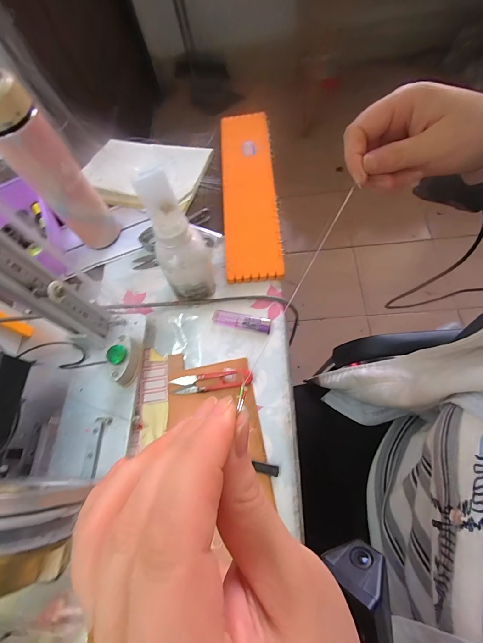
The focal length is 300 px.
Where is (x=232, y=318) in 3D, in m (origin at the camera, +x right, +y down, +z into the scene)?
(-0.012, -0.004, 0.401)

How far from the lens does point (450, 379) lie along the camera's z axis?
234mm

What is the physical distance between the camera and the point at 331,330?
108.9 centimetres

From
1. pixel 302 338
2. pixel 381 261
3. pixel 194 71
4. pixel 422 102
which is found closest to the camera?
pixel 422 102

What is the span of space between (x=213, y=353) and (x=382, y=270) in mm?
1053

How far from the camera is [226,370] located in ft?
1.243

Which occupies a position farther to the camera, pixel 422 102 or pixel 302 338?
pixel 302 338

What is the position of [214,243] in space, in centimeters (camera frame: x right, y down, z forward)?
(-4.0, -11.6, 45.0)

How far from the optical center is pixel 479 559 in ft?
0.593

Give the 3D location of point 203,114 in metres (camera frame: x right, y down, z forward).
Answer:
(-0.210, -1.137, 1.670)

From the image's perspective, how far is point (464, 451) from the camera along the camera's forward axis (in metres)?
0.210

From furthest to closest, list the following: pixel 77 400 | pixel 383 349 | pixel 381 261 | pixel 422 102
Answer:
pixel 381 261
pixel 383 349
pixel 77 400
pixel 422 102

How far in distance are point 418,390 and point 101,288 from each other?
0.423 m

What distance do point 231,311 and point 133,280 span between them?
16.2cm

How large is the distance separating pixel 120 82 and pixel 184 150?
4.015ft

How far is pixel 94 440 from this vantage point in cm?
34.1

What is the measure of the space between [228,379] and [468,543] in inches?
9.83

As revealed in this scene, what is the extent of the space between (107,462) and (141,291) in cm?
22.9

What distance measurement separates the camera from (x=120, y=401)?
0.362 m

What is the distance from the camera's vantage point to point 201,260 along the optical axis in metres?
0.372

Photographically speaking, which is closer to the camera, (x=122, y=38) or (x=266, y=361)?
(x=266, y=361)

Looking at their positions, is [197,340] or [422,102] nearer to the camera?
[422,102]

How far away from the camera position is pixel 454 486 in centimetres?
21.2
